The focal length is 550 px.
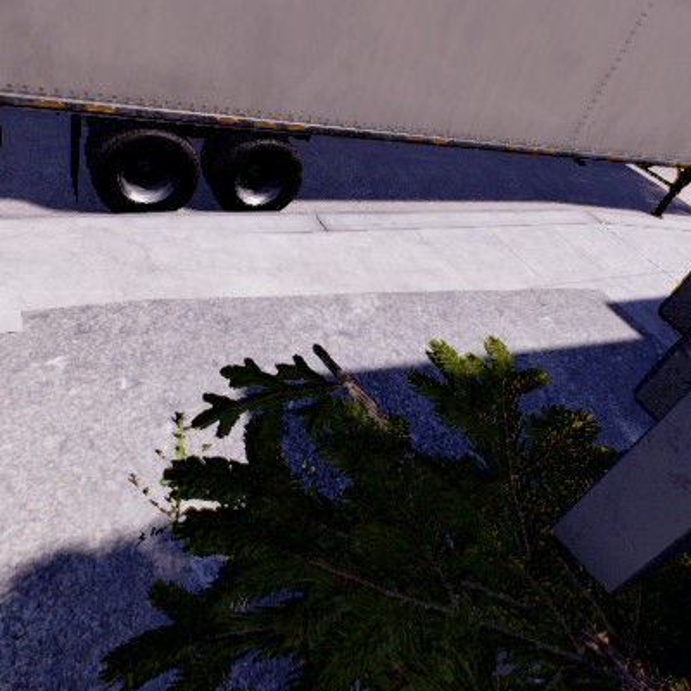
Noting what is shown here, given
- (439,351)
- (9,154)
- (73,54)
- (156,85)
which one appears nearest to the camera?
(439,351)

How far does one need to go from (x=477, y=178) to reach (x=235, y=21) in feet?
18.7

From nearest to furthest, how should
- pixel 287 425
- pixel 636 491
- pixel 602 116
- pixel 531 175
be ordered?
pixel 636 491
pixel 287 425
pixel 602 116
pixel 531 175

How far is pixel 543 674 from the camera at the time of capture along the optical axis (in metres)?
1.14

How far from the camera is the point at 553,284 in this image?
6825 mm

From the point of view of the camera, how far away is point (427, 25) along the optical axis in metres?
5.66

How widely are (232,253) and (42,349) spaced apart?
1929mm

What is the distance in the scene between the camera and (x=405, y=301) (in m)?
5.16

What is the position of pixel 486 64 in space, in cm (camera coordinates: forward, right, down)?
(639, 172, -342)

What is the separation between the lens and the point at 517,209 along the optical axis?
342 inches

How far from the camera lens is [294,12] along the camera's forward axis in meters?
4.94

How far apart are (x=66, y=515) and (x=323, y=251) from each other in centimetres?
344

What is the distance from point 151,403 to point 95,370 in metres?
0.42

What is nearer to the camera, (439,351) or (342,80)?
(439,351)

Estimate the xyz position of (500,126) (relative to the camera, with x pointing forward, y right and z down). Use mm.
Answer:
(7252, 2104, -2979)

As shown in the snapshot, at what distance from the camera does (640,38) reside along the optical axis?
7.23 m

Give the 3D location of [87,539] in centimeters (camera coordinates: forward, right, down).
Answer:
(273, -122, 90)

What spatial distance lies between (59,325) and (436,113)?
507 cm

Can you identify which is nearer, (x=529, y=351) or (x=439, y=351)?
(x=439, y=351)

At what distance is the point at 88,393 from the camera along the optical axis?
3280 millimetres

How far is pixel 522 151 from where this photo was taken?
7762 mm

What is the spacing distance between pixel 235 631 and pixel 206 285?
3529 millimetres

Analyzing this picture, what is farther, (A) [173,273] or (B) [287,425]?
(A) [173,273]
